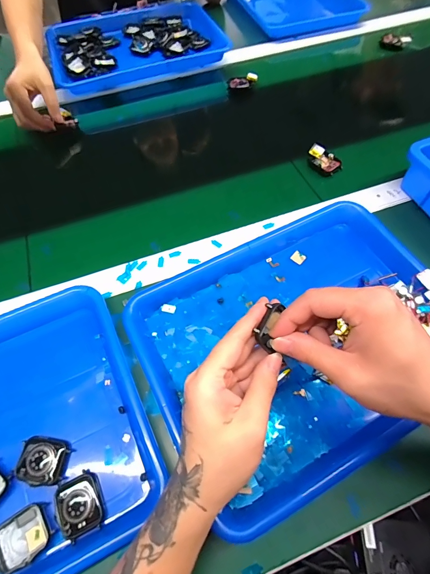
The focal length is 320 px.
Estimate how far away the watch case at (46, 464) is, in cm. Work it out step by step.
Edge pixels: (51, 437), (34, 486)
Real size ≈ 4.8 cm
Apparent size = sqrt((51 - 34)^2 + (486 - 437)^2) = 52 px
Distance from the camera = focal length * real size / apparent size = 320 * 4.8 / 52 = 29.5 cm
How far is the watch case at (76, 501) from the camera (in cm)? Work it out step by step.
Edge pixels: (80, 475), (80, 536)
Real size ≈ 5.4 cm
Apparent size = 536 - 475 = 61 px
Distance from the camera = focal length * real size / apparent size = 320 * 5.4 / 61 = 28.3 cm
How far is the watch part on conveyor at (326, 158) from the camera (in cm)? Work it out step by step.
Edge pixels: (309, 149), (338, 171)
Real size ≈ 5.6 cm
Apparent size = sqrt((338 - 309)^2 + (171 - 149)^2) = 36 px
Distance from the camera = focal length * real size / apparent size = 320 * 5.6 / 36 = 49.8 cm
